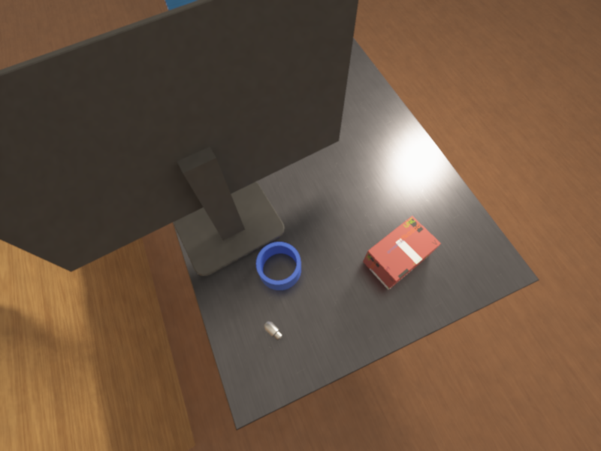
- How much distance separates the camera from the point at (353, 88), in mm? Roughly is fine.
= 950
- How much distance separates the camera from the plug at (273, 330), in mm? Roughly is fine.
= 653
- How much distance separates the camera from the point at (508, 260), in mm? Roughly is fine.
= 728
- How much distance separates the camera from the box at (400, 252), in mm? Roughly is fine.
= 668
- How much distance separates the camera from the monitor at (164, 116), in mm? Roughly is fine.
= 437
- How much distance separates the camera from the point at (132, 17), in mm? Roughly is fine.
= 2114
